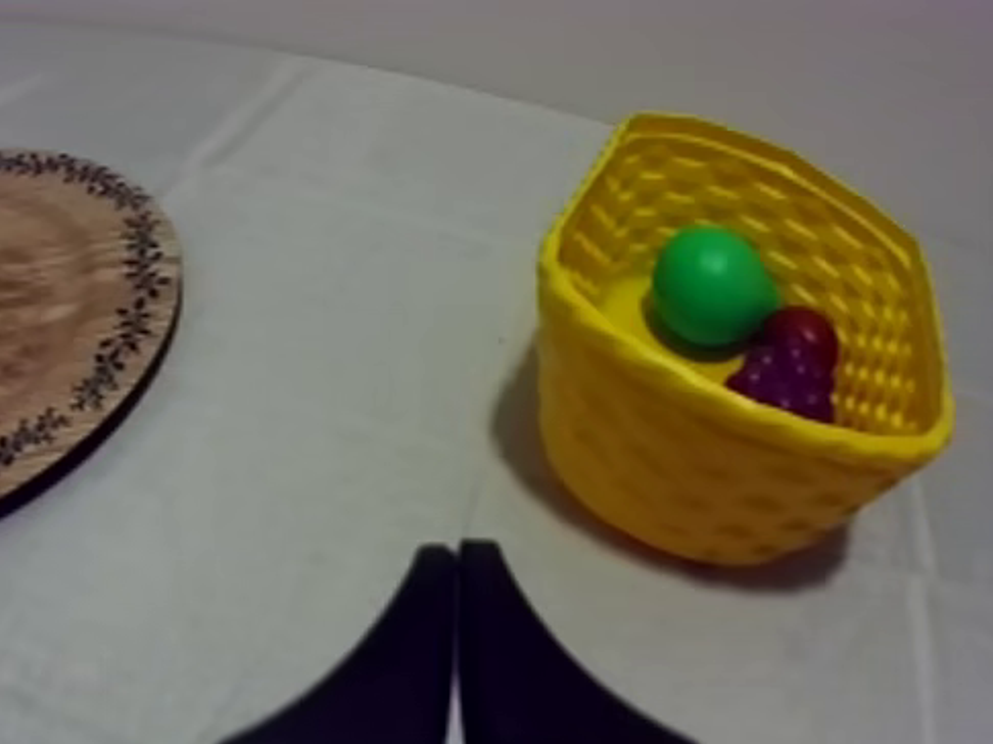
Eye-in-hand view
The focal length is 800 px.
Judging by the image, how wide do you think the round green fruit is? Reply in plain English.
Edge to edge, the round green fruit spans 2.6 inches.
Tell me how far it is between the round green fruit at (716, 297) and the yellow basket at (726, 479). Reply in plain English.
Taking depth into account, the round green fruit at (716, 297) and the yellow basket at (726, 479) are 6.1 inches apart.
